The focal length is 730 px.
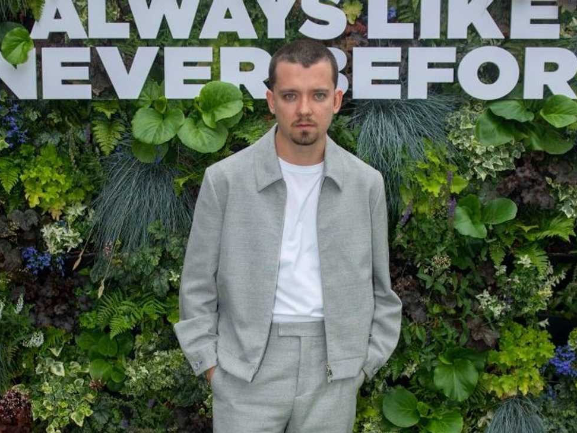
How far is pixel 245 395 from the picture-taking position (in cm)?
233

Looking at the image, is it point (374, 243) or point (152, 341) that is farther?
point (152, 341)

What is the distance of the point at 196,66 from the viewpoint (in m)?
3.49

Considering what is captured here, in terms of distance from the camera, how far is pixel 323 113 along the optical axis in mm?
2278

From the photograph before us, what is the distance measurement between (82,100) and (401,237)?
168 cm

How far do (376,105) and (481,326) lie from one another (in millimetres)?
1140

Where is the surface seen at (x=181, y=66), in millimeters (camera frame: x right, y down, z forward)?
(-509, -710, 3465)

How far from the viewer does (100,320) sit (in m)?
3.55

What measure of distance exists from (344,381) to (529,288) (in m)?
1.30

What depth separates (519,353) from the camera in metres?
3.37

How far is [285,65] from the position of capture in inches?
89.4

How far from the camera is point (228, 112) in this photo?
3316 millimetres

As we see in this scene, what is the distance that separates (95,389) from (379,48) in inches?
84.8

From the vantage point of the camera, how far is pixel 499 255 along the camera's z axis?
333 cm

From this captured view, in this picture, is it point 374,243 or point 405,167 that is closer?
point 374,243

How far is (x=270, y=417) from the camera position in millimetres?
2308

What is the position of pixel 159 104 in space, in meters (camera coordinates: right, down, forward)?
(-0.60, -0.52, 3.40)

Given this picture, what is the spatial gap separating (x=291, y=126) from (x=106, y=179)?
5.12 ft

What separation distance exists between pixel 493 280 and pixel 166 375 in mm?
1620

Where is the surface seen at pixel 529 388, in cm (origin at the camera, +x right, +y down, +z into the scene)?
(114, 81, 342)
